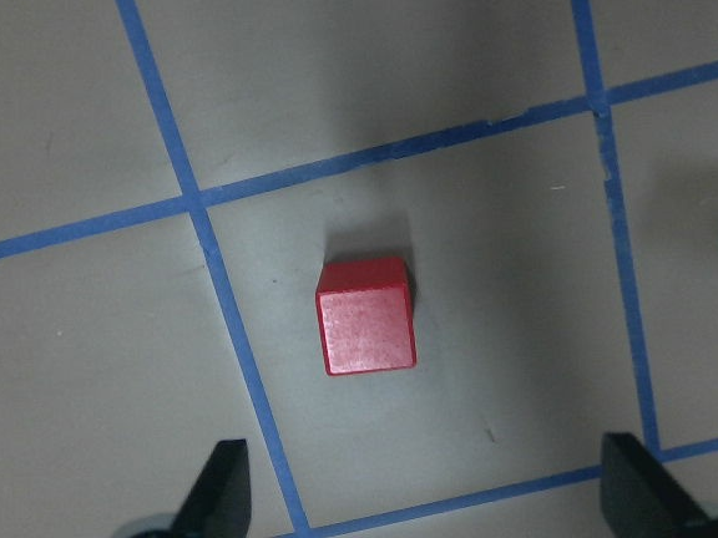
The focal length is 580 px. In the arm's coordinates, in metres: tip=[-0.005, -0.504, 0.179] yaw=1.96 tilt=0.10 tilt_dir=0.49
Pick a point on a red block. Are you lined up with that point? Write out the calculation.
Red block: at (363, 298)
Where the gripper would land: (399, 296)
Gap right in the image: about -0.019 m
Gap up in the image: about -0.001 m
Image right, in the arm's axes = (cos(yaw), sin(yaw)) = (cos(1.96), sin(1.96)) = (-0.379, 0.925)
Image up, in the arm's axes = (-sin(yaw), cos(yaw)) = (-0.925, -0.379)
Move = gap right * image right + gap up * image up = -0.019 * (-0.379, 0.925) + (-0.001) * (-0.925, -0.379) = (0.008, -0.017) m
New position = tip + move = (-0.005, -0.504) + (0.008, -0.017) = (0.003, -0.521) m
Distance to move = sqrt(0.008^2 + (-0.017)^2) = 0.019 m
Lined up (within 0.02 m)? 0.019 < 0.02, so yes
